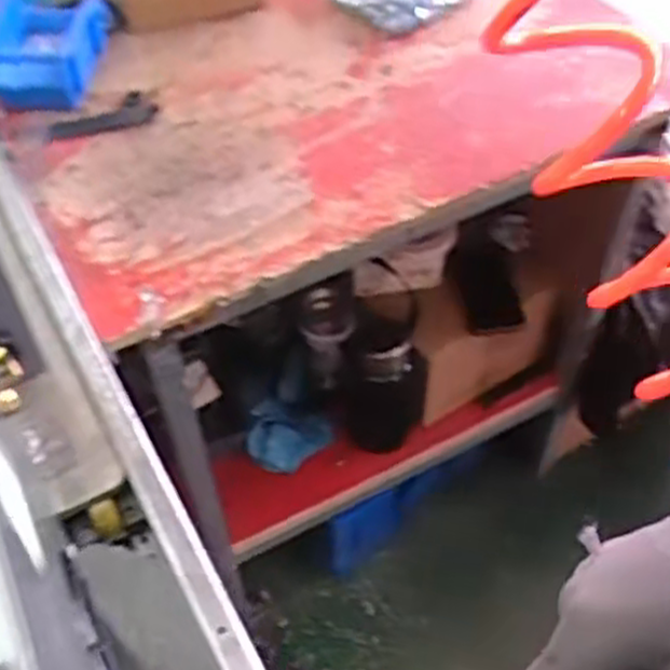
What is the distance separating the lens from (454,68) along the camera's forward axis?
104.4cm

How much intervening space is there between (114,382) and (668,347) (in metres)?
1.008

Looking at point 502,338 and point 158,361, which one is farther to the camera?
point 502,338

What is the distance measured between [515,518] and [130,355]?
81.6 cm

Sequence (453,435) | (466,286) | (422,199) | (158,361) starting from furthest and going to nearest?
1. (466,286)
2. (453,435)
3. (422,199)
4. (158,361)

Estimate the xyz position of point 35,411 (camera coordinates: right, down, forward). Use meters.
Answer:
(-0.241, 0.061, 0.679)

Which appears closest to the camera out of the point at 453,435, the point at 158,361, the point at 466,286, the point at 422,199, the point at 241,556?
the point at 158,361

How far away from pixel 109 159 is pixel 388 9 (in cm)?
39.8

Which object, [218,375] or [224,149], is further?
[218,375]

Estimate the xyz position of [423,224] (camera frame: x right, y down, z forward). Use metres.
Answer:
(0.088, -0.110, 0.869)

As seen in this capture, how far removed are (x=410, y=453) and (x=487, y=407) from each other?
18.4cm

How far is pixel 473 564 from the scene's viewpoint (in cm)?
137.0

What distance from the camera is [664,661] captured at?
0.926 ft

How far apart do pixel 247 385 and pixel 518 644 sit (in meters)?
0.634

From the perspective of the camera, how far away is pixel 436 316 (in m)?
1.340

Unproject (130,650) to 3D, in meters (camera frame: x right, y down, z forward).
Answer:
(-0.132, 0.202, 0.537)

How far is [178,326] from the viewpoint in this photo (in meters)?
0.749

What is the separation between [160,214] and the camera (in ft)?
2.736

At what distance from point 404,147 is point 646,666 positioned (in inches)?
27.80

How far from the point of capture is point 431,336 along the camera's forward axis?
1368 mm

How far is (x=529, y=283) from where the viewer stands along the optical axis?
1.422 m

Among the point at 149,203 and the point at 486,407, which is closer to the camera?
the point at 149,203

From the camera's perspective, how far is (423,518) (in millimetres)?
1328
